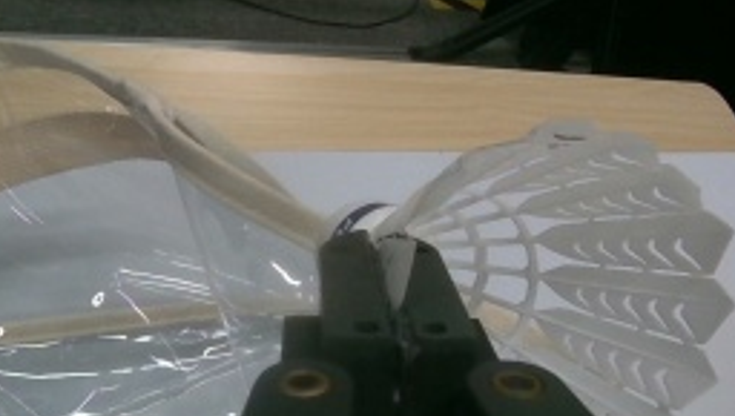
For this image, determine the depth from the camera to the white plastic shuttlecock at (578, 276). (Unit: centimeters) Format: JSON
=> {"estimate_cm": 17.3}
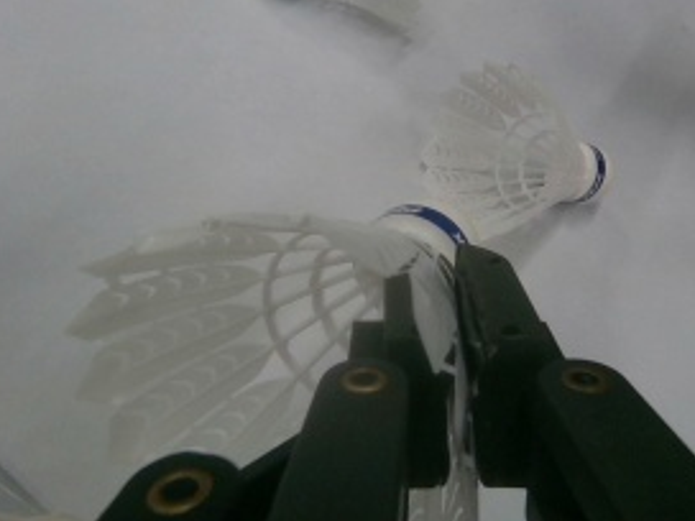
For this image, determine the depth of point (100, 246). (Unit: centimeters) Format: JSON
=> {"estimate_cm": 17.5}
